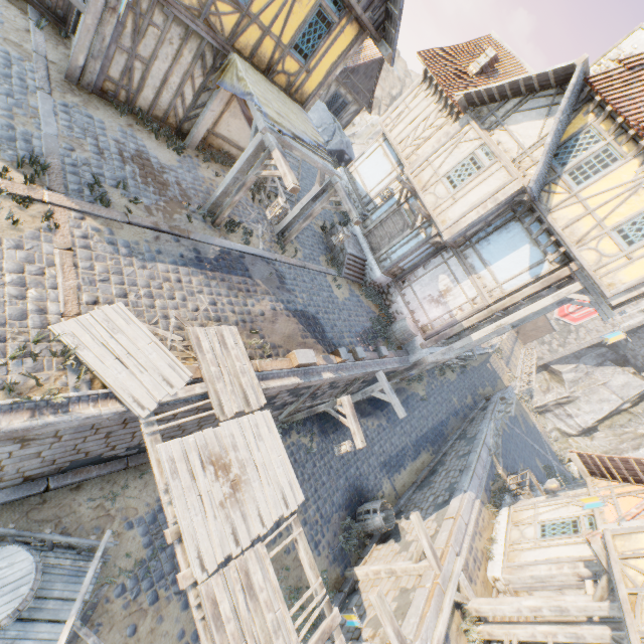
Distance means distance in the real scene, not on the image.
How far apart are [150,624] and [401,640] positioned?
5255 mm

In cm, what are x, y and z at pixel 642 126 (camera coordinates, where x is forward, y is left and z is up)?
(927, -923, 564)

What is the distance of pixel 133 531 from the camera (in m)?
7.25

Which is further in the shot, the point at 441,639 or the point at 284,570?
the point at 284,570

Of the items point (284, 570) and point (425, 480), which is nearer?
point (284, 570)

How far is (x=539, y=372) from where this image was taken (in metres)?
41.5

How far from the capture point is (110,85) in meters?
8.56

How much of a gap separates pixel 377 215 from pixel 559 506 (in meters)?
13.6

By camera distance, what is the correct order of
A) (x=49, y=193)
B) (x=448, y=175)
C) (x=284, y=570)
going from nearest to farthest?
(x=49, y=193) < (x=284, y=570) < (x=448, y=175)

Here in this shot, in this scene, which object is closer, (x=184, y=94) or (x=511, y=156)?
(x=184, y=94)

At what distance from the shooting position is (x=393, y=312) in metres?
14.9

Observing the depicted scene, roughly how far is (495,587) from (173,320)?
12502mm

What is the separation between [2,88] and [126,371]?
6.77 m

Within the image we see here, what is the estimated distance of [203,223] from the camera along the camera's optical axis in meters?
9.12

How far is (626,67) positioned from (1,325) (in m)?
17.3

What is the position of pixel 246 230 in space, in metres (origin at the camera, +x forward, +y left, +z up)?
(10.21, 2.41, 2.89)

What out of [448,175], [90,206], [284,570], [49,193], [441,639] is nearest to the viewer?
[49,193]

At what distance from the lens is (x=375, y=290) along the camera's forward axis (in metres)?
14.9

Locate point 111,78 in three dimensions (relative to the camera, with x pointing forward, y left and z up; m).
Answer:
(8.43, 5.52, 6.36)

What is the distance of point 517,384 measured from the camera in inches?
1054

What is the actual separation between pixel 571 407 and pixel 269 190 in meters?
43.1

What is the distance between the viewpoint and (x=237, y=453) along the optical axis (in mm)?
6062

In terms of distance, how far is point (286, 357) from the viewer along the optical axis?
28.6ft
